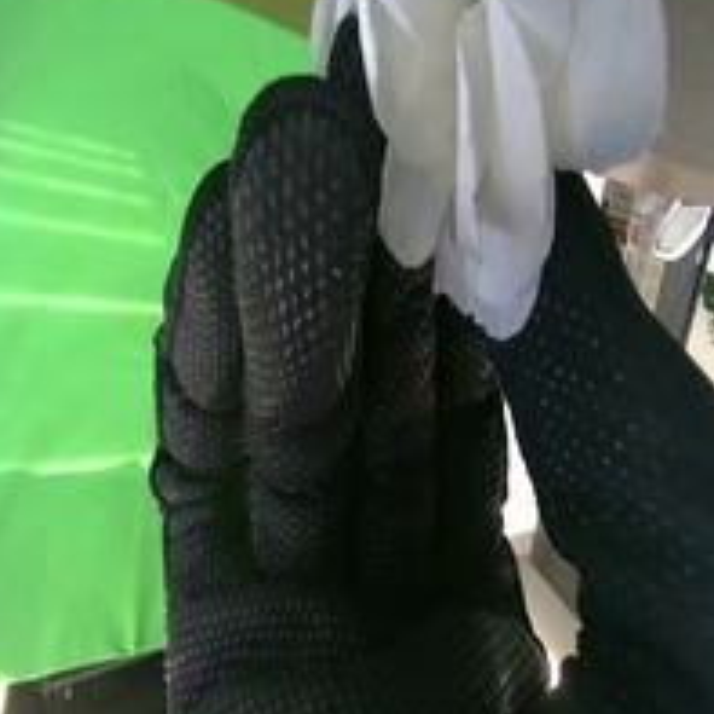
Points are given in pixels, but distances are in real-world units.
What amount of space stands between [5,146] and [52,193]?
94 mm

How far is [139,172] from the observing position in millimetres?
966

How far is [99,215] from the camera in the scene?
3.084 ft

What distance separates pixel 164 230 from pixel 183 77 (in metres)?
0.217

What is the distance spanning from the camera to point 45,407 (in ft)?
3.102

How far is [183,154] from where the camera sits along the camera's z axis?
1.008 metres

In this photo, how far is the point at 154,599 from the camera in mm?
1224

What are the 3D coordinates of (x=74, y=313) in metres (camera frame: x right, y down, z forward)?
(-0.677, -0.058, 0.946)

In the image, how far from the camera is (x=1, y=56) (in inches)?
31.86

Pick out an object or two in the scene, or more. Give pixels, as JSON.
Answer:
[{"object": "white flower", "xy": [556, 74]}]

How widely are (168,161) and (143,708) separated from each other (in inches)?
71.55

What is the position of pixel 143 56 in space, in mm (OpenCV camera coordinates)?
(-497, -394, 922)

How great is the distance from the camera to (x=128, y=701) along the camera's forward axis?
2073 millimetres

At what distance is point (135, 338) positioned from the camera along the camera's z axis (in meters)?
1.035

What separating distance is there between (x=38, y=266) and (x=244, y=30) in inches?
22.70
